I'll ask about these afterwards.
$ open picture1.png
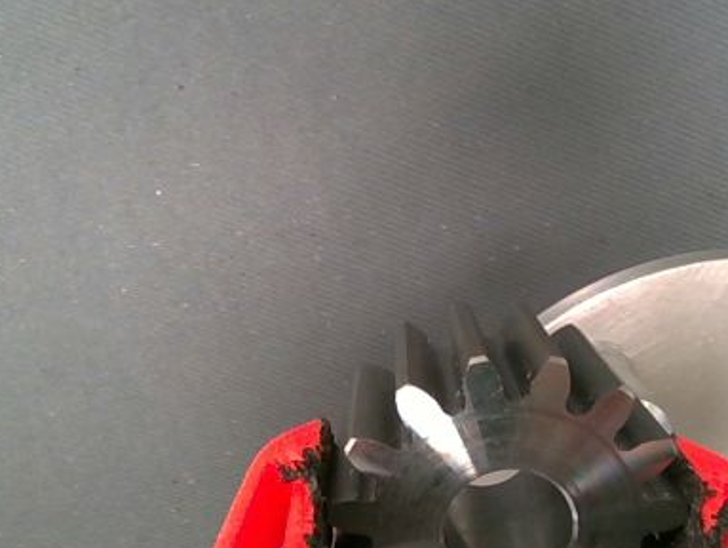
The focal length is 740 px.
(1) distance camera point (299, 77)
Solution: 0.137 m
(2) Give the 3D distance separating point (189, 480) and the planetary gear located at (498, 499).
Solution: 0.093 m
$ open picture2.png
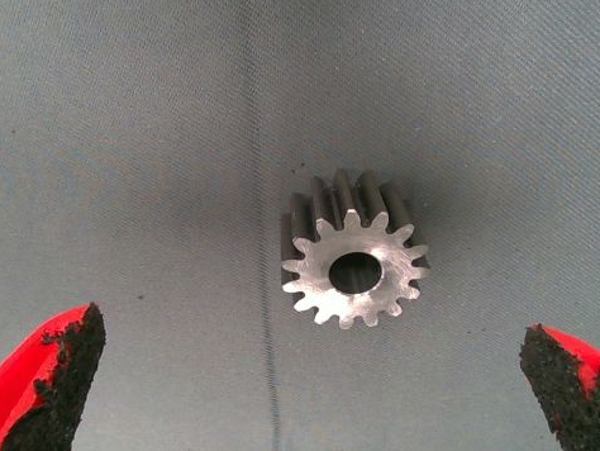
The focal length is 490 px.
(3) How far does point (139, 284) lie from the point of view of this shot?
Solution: 0.168 m
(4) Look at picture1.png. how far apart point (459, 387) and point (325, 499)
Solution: 0.020 m
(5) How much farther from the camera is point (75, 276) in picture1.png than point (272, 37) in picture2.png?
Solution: 0.022 m
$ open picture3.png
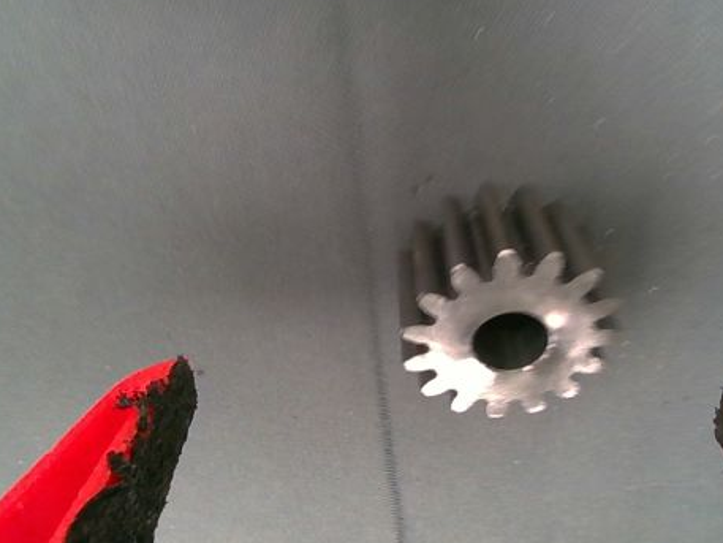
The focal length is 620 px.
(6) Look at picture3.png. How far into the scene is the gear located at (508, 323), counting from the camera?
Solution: 0.120 m
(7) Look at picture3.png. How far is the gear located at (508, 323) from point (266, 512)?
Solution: 0.107 m
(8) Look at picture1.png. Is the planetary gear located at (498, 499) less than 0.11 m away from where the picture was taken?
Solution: Yes
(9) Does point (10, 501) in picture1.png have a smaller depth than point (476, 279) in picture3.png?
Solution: No
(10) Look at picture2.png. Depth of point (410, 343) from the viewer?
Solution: 0.188 m
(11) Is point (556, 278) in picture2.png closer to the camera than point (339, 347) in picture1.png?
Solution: No
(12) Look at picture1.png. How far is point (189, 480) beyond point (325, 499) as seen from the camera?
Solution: 0.075 m
